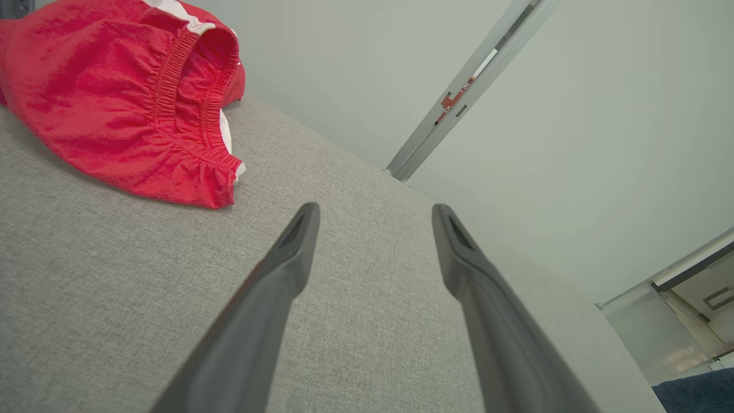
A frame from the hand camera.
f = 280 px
So how far away from us is the point at (565, 131) in this picture? Tell me briefly.
70.9 centimetres.
Which is farther from the spot the photo was taken from, the point at (412, 34) or the point at (574, 137)? Tell me briefly.
It would be the point at (574, 137).
From this vantage point, how far off is the point at (177, 332)? Tell me briefly.
Close to 16.4 centimetres.
How far is the point at (574, 137) to the point at (335, 289)? Tell me briefly.
My estimate is 77.2 centimetres.
Quick one: depth of the point at (294, 190)? Tell me briefly.
The camera is 30.3 centimetres from the point at (294, 190).
Can you tell if the point at (674, 159) is closer to the camera than the point at (335, 289)?
No
